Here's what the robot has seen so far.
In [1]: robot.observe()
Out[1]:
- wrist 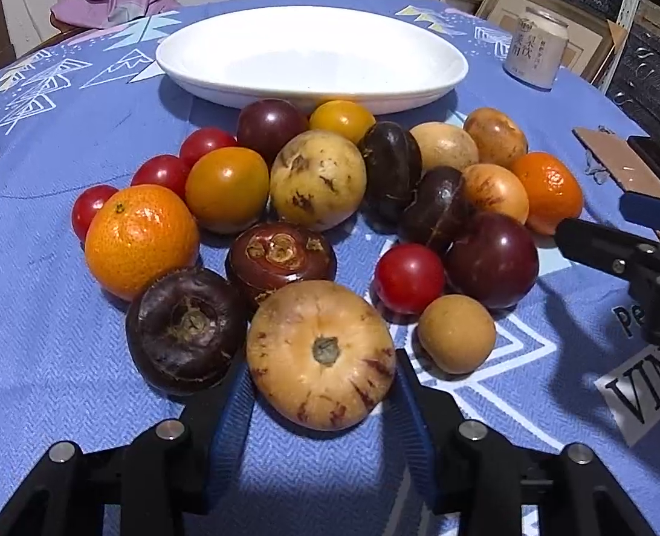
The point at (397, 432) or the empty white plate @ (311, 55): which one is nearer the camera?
The point at (397, 432) is closer.
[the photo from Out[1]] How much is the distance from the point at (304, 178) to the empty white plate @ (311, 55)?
Close to 23.2 cm.
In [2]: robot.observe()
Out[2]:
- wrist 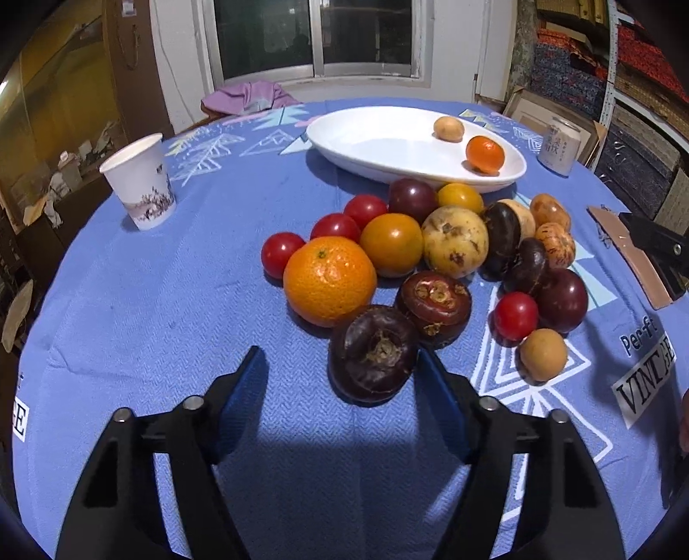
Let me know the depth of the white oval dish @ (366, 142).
29.9 cm.
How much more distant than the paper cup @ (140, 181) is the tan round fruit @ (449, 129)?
About 11.4 cm further away.
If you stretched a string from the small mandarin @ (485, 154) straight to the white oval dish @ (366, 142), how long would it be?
They're about 14.7 cm apart.
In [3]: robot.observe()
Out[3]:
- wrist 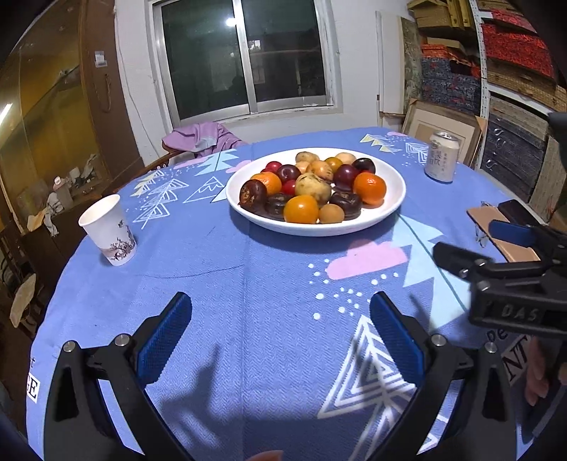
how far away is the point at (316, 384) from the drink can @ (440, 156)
Roughly 40.0 cm.
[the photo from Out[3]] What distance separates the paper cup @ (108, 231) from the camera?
21.5 cm.
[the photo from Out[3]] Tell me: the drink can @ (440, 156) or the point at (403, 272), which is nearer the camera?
The point at (403, 272), it seems.
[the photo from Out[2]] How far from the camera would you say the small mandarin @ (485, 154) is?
21.9 cm or so.
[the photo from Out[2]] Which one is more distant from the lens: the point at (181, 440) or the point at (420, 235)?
The point at (420, 235) is farther.
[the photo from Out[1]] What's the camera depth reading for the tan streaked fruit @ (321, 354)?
Looks like 10.3 cm.
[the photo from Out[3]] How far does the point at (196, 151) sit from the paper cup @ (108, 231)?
Close to 90.6 cm.
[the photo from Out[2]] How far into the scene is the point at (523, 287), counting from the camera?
Around 12.7 cm.
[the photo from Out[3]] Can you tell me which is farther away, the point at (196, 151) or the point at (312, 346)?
Probably the point at (196, 151).
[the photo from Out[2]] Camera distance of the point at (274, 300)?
It's 15.5 cm away.
